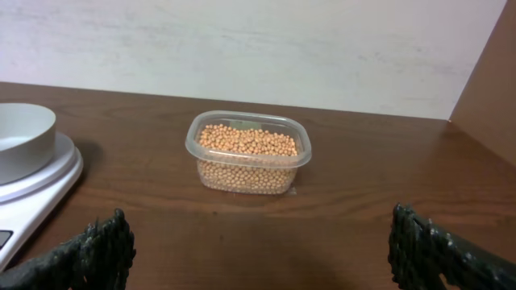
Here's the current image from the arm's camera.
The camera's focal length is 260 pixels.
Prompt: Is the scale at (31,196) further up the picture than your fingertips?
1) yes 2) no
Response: 1

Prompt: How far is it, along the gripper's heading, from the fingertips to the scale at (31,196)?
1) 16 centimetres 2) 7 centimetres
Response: 1

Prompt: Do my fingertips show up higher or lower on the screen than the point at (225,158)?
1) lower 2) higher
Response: 1

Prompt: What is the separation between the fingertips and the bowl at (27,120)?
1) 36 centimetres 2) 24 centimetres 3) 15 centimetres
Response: 1

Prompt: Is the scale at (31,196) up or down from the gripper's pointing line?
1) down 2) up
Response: 1

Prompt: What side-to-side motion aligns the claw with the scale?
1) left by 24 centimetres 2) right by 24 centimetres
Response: 1

